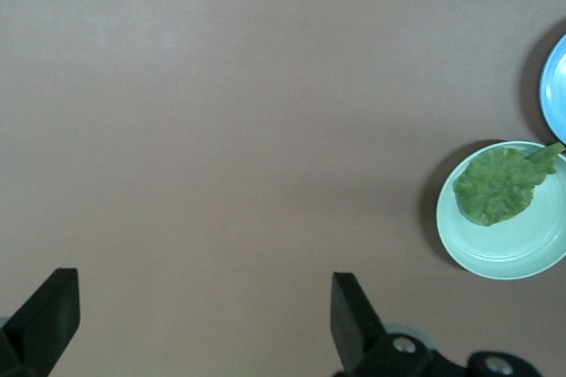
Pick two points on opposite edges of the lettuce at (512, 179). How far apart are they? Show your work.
Real size: about 9.4 cm
Opposite edges: (481, 154), (533, 196)
Apparent size = sqrt((533 - 481)^2 + (196 - 154)^2) = 67 px
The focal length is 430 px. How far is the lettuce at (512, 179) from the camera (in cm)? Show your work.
Depth = focal length * real size / apparent size = 430 * 9.4 / 67 = 60.3 cm
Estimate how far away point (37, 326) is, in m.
0.120
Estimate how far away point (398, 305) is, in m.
0.641
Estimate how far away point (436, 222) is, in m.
0.595
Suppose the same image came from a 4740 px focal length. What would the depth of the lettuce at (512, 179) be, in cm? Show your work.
Depth = focal length * real size / apparent size = 4740 * 9.4 / 67 = 665.0 cm
